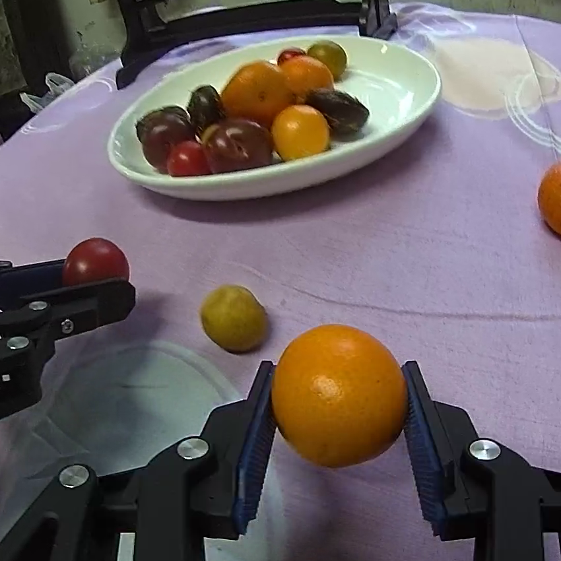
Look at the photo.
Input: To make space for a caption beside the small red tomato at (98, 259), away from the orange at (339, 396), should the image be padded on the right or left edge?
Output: left
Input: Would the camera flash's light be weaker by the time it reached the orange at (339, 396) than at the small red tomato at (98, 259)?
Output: no
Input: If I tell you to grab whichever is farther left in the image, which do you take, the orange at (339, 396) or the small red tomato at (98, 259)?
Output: the small red tomato
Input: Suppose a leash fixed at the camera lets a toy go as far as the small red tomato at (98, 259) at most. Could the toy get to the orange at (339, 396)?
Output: yes
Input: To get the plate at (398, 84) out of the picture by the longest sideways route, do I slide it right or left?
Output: left
